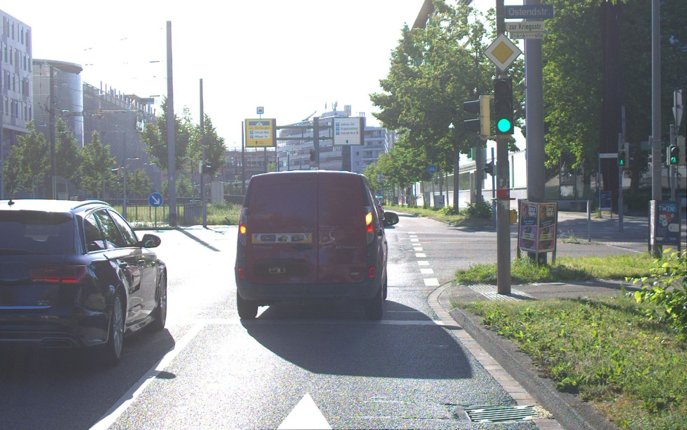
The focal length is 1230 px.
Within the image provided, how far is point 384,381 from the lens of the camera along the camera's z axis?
9997 millimetres

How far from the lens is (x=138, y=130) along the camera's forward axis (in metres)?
60.6

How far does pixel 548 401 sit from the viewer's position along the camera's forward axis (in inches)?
349

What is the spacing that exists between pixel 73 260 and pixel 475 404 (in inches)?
126

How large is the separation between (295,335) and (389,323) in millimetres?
1518

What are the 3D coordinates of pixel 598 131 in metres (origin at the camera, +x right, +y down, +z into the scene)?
(14.66, -4.47, 69.98)

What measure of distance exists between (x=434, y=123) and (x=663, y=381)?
186 feet

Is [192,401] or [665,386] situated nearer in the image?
[665,386]

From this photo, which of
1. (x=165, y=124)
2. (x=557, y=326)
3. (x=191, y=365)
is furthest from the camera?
(x=165, y=124)

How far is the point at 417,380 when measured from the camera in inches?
397

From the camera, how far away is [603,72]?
237 feet

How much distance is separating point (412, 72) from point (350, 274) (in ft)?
149

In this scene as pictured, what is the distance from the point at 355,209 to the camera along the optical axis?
13883 mm

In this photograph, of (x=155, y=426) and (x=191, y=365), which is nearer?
(x=155, y=426)

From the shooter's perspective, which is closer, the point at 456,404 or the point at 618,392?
the point at 618,392

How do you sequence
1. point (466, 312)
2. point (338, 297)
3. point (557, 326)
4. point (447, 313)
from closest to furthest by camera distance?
point (557, 326) → point (338, 297) → point (466, 312) → point (447, 313)

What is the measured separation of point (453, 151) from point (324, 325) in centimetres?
6405

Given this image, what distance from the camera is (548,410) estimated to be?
8820 mm

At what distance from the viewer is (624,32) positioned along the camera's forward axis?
63134 mm

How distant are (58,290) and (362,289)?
522 centimetres

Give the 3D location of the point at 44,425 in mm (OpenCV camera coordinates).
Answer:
(-1956, 1407, 8083)

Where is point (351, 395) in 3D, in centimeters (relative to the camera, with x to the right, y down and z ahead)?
(8, 139, 930)

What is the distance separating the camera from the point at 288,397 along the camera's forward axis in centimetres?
910
